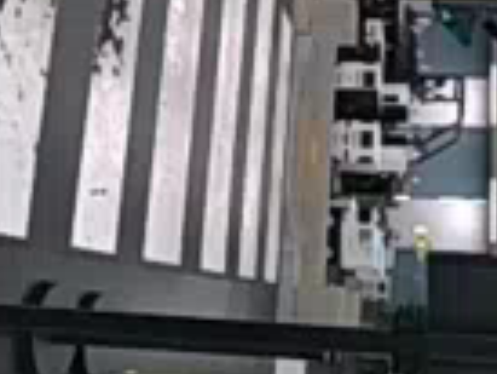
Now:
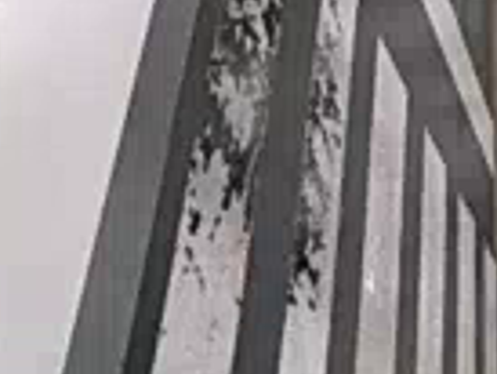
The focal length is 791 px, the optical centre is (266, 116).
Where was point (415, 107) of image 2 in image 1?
out of view
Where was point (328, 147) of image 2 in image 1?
out of view
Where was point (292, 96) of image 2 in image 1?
out of view
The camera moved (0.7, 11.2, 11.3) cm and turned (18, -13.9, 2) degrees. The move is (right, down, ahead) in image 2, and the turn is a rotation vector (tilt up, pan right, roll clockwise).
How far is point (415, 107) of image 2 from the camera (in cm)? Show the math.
In image 1: out of view, so can't triangulate
Depth ≈ 460.7 cm
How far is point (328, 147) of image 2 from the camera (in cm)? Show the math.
In image 1: out of view, so can't triangulate
Depth ≈ 320.3 cm
